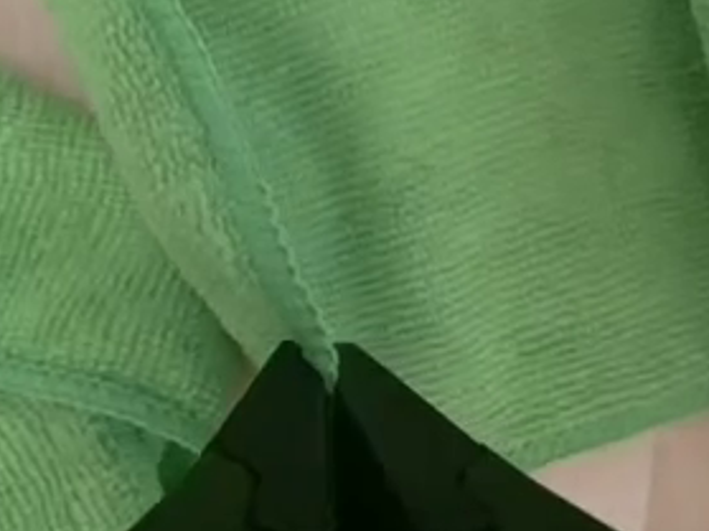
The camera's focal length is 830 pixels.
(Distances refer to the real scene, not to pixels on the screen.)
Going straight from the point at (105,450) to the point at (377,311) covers 2 inches.
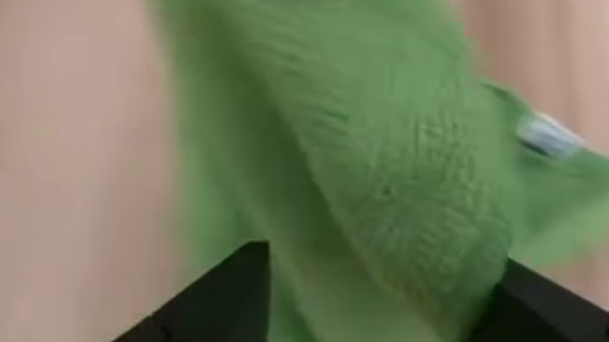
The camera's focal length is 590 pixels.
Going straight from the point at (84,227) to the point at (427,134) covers 8 inches.
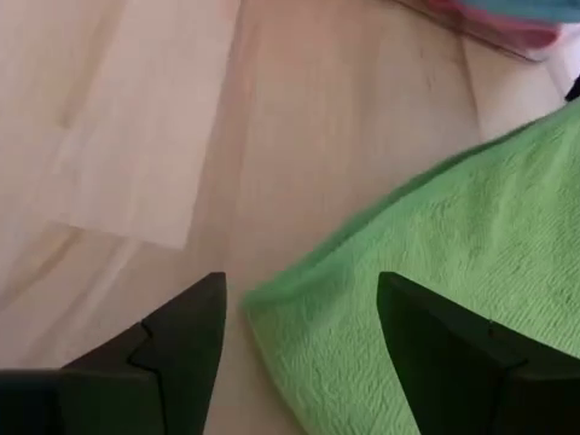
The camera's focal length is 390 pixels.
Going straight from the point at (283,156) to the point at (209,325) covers 4 inches.
